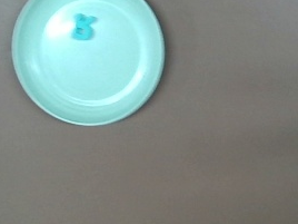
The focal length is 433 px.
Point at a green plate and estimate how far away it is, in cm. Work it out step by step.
Pixel: (133, 73)
Edges: (11, 50), (164, 50)
Apparent size = 164 − 11 = 153 px
Physical size ≈ 20.3 cm
Depth = focal length × physical size ÷ apparent size = 433 × 20.3 ÷ 153 = 57.5 cm
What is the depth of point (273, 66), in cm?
60.3
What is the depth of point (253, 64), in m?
0.602
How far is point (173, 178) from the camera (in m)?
0.630
